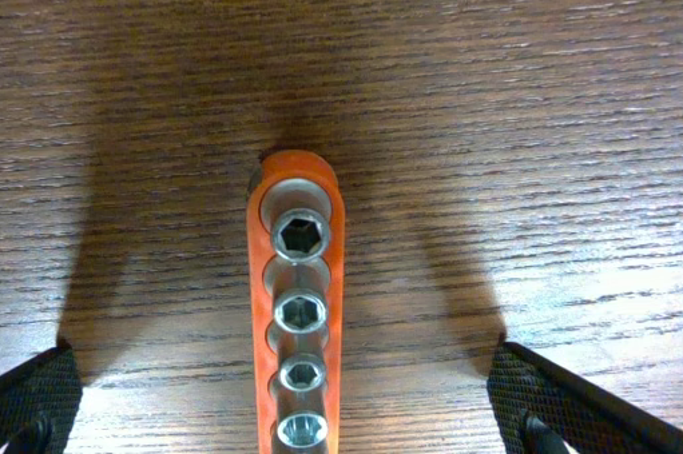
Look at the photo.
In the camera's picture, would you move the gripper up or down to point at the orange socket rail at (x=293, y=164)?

up

